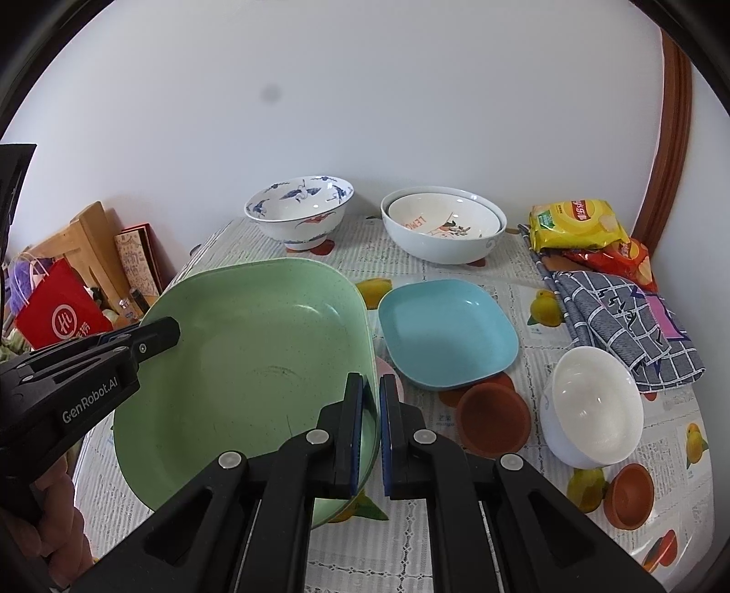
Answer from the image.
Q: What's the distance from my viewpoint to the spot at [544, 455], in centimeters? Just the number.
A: 20.4
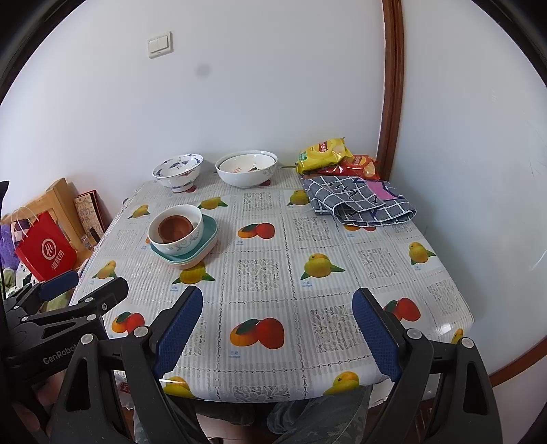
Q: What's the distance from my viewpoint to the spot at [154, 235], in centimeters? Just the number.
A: 37.2
